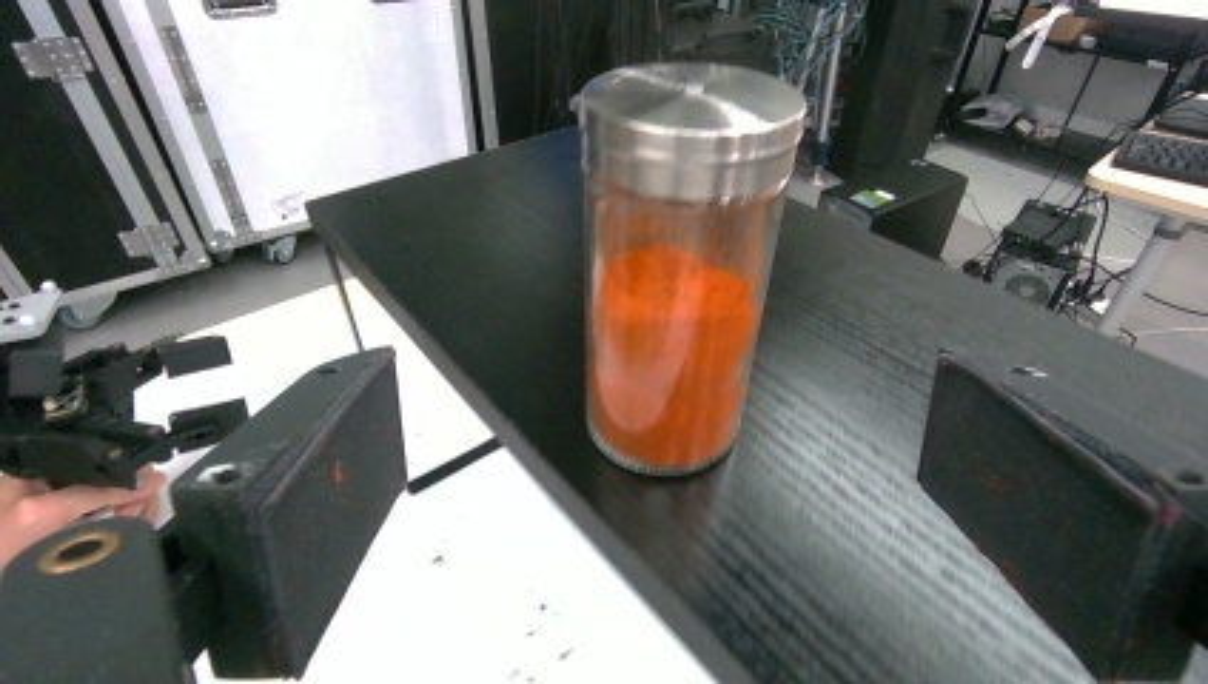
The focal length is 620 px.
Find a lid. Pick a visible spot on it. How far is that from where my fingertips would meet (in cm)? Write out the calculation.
Where the fingertips would meet: at (652, 377), depth ≈ 11.2 cm
Lid: at (690, 126), depth ≈ 11.7 cm
Ahead = object depth − fingertip depth = 11.7 − 11.2 = 0.5 cm
Right of the fingertips ≈ 0.8 cm
Down from the fingertips ≈ -4.7 cm
Straight-line distance = √(ahead² + right² + down²) = √(0.5² + 0.8² + (-4.7)²) = 4.8 cm
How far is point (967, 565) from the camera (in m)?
0.155
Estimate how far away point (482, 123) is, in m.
1.986
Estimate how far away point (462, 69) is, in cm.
188.5
